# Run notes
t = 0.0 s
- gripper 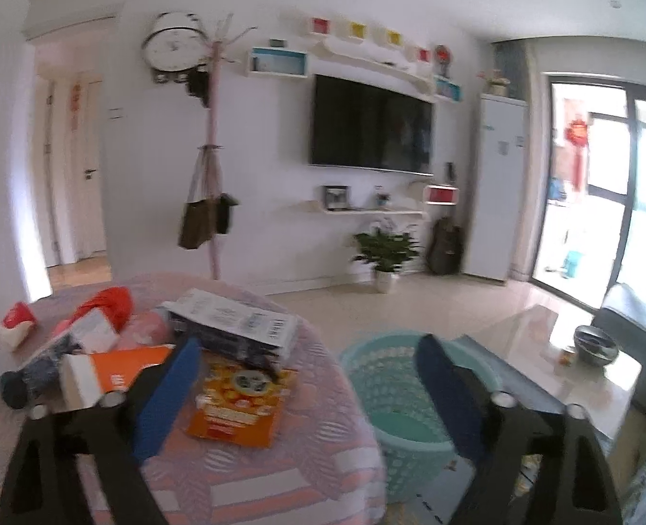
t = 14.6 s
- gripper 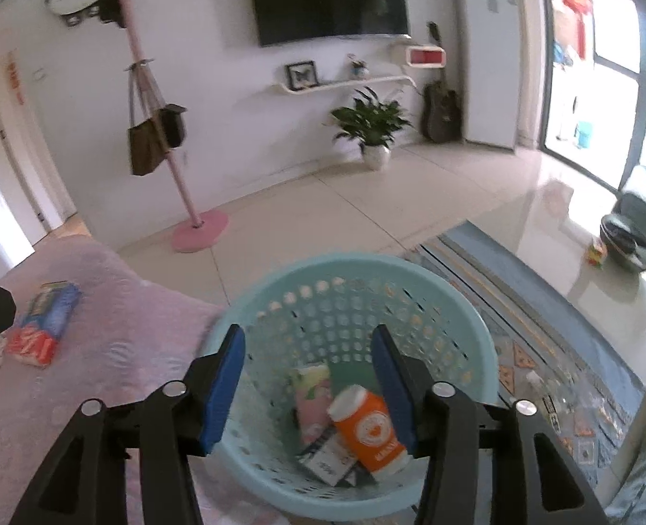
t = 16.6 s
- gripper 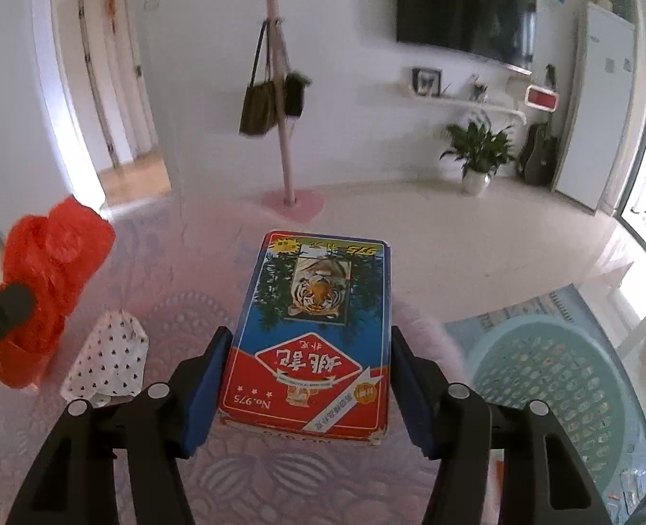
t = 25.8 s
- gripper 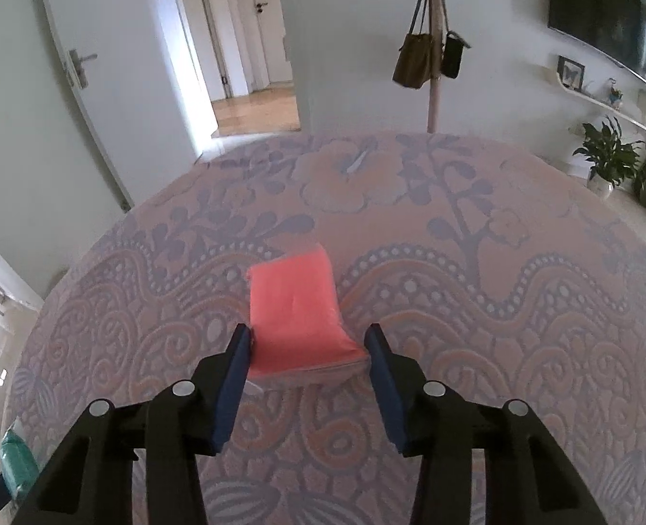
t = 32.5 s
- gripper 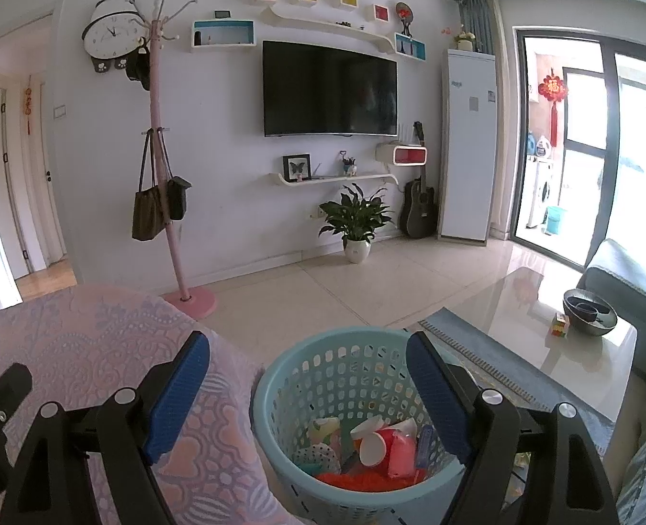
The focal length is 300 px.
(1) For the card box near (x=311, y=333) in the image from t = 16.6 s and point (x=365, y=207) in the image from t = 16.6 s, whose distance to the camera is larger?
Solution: It would be point (x=365, y=207) in the image from t = 16.6 s.
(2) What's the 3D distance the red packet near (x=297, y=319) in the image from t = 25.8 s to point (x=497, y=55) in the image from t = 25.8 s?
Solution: Around 1.65m, point to point.
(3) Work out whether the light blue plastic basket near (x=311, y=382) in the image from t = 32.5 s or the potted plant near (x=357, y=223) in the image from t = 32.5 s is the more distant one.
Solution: The potted plant is farther.
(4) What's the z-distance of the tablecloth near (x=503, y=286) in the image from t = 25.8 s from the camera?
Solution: Roughly 0.14m from the viewpoint.
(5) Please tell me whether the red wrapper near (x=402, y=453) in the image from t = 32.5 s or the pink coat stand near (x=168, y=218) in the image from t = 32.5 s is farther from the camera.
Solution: My answer is the pink coat stand.
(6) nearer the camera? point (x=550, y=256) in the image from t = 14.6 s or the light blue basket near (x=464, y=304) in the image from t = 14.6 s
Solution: That would be the light blue basket near (x=464, y=304) in the image from t = 14.6 s.
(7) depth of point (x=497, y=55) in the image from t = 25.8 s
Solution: I'd estimate 1.01m.
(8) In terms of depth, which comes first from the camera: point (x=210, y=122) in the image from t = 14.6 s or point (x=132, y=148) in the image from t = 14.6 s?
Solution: I'd say point (x=132, y=148) in the image from t = 14.6 s.
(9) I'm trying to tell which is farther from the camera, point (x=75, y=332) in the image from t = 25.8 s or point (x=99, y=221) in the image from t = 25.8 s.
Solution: I think point (x=99, y=221) in the image from t = 25.8 s.
